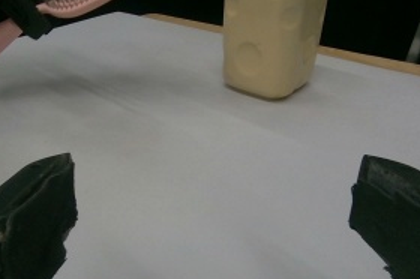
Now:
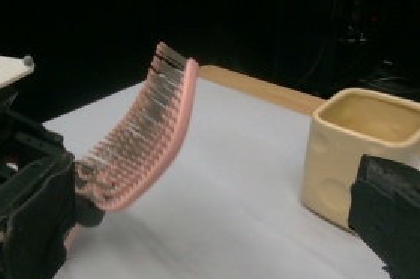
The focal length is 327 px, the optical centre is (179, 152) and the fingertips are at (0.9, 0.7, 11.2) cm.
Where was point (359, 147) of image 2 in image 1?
out of view
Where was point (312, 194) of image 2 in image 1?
[231, 66]
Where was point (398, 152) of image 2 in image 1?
out of view
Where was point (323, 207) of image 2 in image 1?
[239, 78]
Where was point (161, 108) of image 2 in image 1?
out of view
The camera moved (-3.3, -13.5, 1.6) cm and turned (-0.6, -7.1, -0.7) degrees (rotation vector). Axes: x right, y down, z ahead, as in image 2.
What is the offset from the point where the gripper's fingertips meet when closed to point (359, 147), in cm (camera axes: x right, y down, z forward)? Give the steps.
Match in image 1: out of view, so can't triangulate
Depth by eye ≈ 25.9 cm
Right of the camera = (x - centre x) * depth / focal length = (359 - 179) * 25.9 / 327 = 14.3 cm
Down from the camera = (y - centre y) * depth / focal length = (147 - 152) * 25.9 / 327 = -0.4 cm
Offset = (right, down, depth) - fingertips = (14.3, -0.4, 25.9) - (0.9, 0.7, 11.2) = (13.4, -1.1, 14.7) cm
Between the fingers? no
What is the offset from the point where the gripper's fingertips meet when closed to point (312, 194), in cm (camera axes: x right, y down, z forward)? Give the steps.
Match in image 1: (231, 66)
Lens distortion: small
With the camera's turn undone = (231, 66) rotated by (0.6, 7.1, 0.7) degrees = (275, 61)
Shift in y = 61 - 194 = -133 px
Pixels from centre = 61 - 152 = -91 px
Depth = (focal length * move down - pixels from centre * move ahead) / shift = (327 * (-13.5) - (-91) * 1.6) / (-133) = (-4414.5 - (-145.6)) / (-133) = -4268.9 / (-133) = 32.1 cm
Right of the camera = (x - centre x) * depth / focal length = (312 - 179) * 32.1 / 327 = 13.1 cm
Down from the camera = (y - centre y) * depth / focal length = (194 - 152) * 32.1 / 327 = 4.1 cm
Offset = (right, down, depth) - fingertips = (13.1, 4.1, 32.1) - (0.9, 0.7, 11.2) = (12.2, 3.4, 20.9) cm
Between the fingers? no
